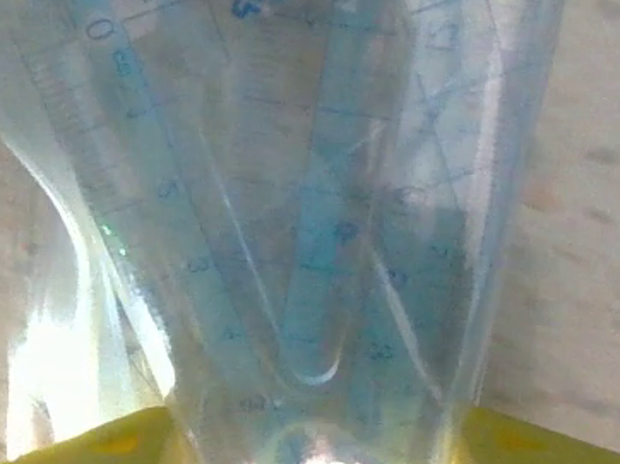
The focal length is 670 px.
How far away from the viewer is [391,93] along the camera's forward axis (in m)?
0.086

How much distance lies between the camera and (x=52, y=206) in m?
0.091

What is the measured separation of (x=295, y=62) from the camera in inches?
3.37

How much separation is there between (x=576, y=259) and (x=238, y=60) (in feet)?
0.175

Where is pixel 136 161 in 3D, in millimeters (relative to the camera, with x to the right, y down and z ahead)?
(-23, -9, 89)

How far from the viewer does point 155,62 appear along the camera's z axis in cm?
8.6

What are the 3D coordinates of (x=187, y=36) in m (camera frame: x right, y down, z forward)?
(-0.016, -0.025, 0.085)

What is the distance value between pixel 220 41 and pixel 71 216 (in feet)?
0.103

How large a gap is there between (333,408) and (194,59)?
0.052 metres

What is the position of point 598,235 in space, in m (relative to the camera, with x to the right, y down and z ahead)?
(0.040, 0.000, 0.092)

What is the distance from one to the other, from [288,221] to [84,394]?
1.60 inches

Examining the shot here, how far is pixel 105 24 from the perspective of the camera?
0.276 ft

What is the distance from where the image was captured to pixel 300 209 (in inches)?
3.57

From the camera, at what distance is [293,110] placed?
87 mm

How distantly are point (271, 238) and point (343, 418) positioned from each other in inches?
1.12

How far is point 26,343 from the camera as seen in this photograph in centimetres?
9.8

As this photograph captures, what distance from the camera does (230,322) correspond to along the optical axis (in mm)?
95
